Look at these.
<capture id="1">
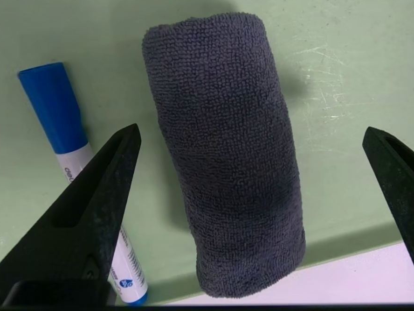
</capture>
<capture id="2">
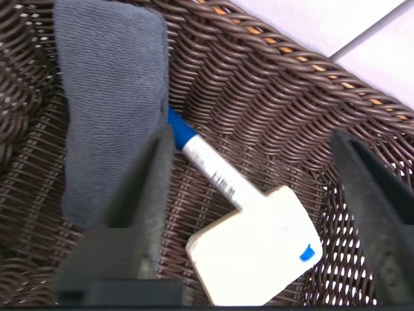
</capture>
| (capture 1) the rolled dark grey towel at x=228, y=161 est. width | 0.051 meters |
